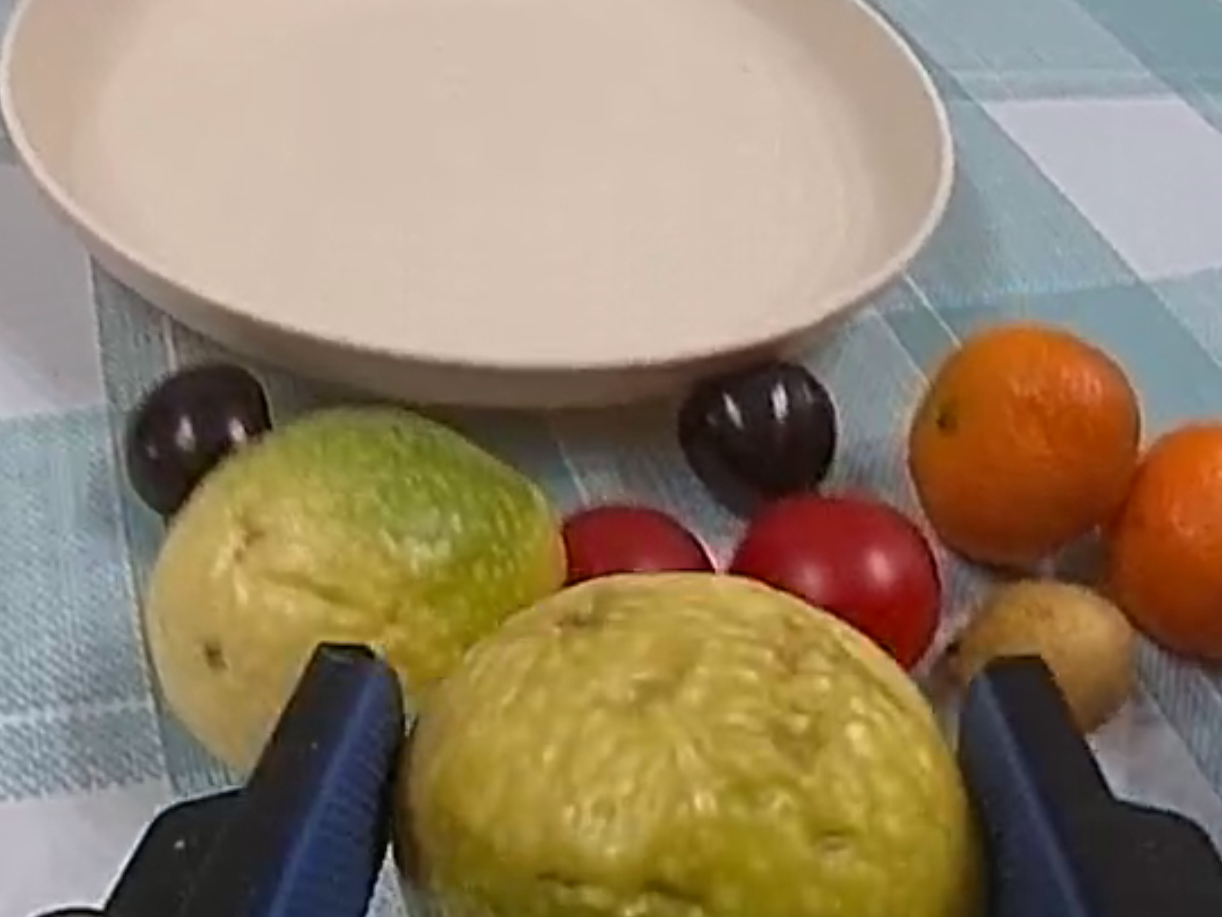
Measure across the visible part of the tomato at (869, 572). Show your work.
Real span ≈ 3.2 cm
Edges: (761, 513), (940, 611)
Span in pixels = √((940 - 761)² + (611 - 513)²) = 204 px
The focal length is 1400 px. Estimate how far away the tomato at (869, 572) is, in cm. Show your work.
Distance = focal length · real span / span in pixels = 1400 · 3.2 / 204 = 22.0 cm
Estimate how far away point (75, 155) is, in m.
0.273
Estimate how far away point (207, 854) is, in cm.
8.4
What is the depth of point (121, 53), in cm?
30.6
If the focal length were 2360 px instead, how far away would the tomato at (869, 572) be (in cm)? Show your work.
Distance = focal length · real span / span in pixels = 2360 · 3.2 / 204 = 37.0 cm
